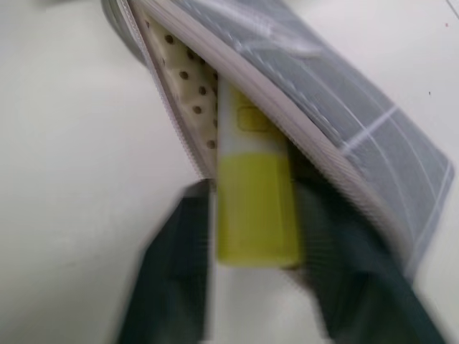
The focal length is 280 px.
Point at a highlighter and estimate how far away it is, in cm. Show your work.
Position in the image: (255, 205)
Edge pixels: (217, 174), (290, 174)
Span in pixels = 290 - 217 = 73 px
Real span ≈ 2.4 cm
Distance from the camera = focal length * real span / span in pixels = 280 * 2.4 / 73 = 9.2 cm
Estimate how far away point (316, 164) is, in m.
0.073
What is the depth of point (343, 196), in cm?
7.5
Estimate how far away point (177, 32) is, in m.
0.090
